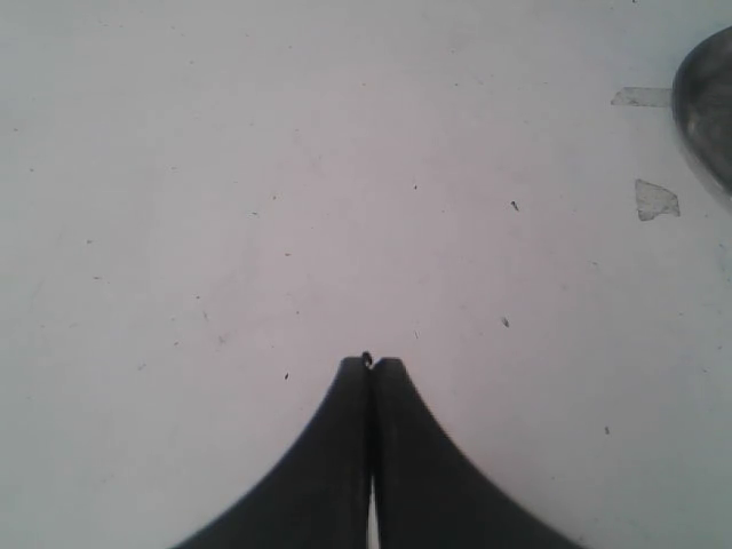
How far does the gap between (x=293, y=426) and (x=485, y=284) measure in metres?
0.119

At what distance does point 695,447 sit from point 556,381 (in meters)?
0.058

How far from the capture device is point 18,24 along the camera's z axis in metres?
0.518

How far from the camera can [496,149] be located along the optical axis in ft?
1.159

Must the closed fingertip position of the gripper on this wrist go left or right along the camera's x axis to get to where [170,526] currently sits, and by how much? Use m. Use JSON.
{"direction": "left", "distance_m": 0.079}

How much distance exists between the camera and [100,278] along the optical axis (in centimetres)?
31.4

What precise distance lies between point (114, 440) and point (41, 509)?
3.6 centimetres

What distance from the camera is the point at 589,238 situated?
11.96 inches

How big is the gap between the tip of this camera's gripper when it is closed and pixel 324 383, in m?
0.149

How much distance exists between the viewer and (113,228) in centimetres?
33.9

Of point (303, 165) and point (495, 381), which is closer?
point (495, 381)

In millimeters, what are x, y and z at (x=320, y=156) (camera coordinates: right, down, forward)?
(-28, -60, 366)

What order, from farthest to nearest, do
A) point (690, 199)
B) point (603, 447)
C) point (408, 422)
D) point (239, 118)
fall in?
point (239, 118) → point (690, 199) → point (603, 447) → point (408, 422)

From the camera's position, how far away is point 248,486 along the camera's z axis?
9.31 inches

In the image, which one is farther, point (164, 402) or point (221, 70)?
point (221, 70)

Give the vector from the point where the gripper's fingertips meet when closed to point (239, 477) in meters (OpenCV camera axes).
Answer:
(-0.054, 0.065, 0.119)

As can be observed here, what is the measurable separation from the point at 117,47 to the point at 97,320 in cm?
28.5

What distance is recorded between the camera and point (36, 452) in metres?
0.251

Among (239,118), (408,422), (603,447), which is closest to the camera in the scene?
(408,422)

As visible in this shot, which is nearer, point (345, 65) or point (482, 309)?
point (482, 309)

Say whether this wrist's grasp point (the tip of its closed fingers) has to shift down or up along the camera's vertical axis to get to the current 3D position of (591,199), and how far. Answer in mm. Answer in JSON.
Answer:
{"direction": "up", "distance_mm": 60}

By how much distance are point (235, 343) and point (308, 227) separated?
0.270 ft

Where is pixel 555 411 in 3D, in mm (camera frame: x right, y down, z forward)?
(83, 71, 247)

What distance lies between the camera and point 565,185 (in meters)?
0.329

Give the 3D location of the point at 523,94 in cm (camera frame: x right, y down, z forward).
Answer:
(10.9, -10.5, 38.6)

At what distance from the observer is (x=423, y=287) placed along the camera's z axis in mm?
293

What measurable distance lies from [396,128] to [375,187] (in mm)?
56
